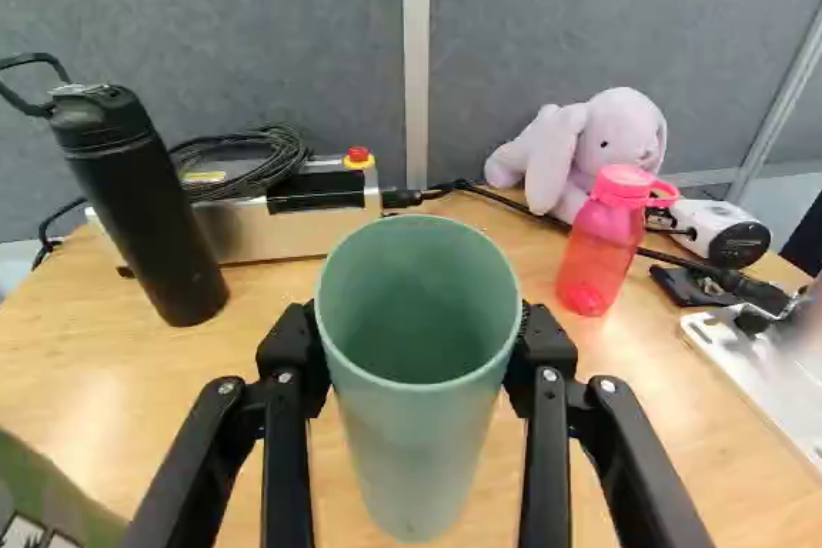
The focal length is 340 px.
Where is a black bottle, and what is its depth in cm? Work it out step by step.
Location: (116, 154)
Opposite edges: (89, 199), (163, 144)
Size in the image = √((163 − 89)² + (199 − 144)²) = 92 px
Physical size ≈ 7.9 cm
Distance = focal length × physical size ÷ size in the image = 340 × 7.9 ÷ 92 = 29.2 cm
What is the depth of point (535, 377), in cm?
12.0
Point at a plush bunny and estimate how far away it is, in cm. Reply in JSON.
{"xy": [560, 151], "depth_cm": 47.0}
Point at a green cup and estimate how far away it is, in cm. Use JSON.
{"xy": [417, 298], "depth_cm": 17.0}
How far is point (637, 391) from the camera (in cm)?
32.8
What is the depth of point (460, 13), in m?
0.56
